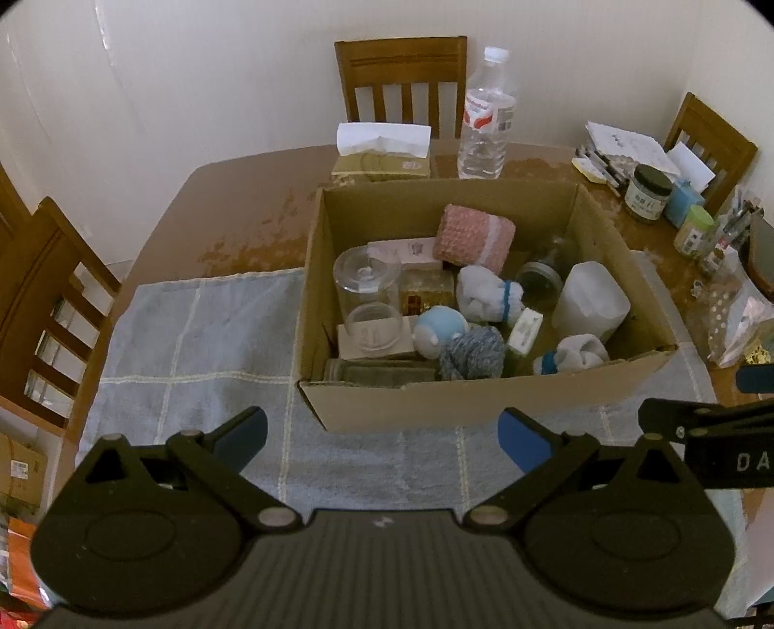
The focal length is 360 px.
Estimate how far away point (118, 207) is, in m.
1.21
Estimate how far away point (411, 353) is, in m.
0.32
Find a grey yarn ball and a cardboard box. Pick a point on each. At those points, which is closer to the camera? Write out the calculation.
Grey yarn ball: pixel (474, 354), depth ≈ 25.5 cm
Cardboard box: pixel (353, 215), depth ≈ 36.5 cm
Depths: 25.5 < 36.5
Closer to the camera: grey yarn ball
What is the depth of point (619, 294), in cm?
27.3
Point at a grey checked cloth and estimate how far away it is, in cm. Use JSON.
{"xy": [197, 352], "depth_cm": 35.8}
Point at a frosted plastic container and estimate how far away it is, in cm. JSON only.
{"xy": [592, 304], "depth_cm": 27.1}
